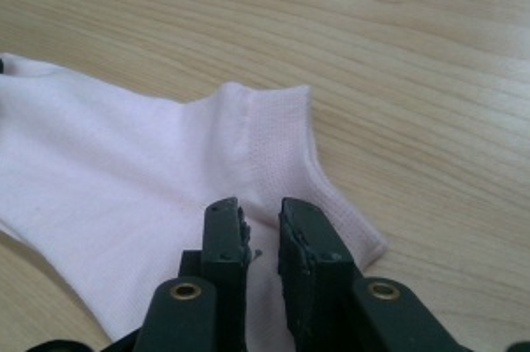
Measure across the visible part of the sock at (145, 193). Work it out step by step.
Actual span ≈ 7.7 cm
Edge pixels: (68, 281), (241, 86)
Span in pixels = sqrt((241 - 68)^2 + (281 - 86)^2) = 261 px
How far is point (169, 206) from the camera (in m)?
0.113
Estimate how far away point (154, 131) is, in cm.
13.3
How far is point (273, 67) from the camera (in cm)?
15.8
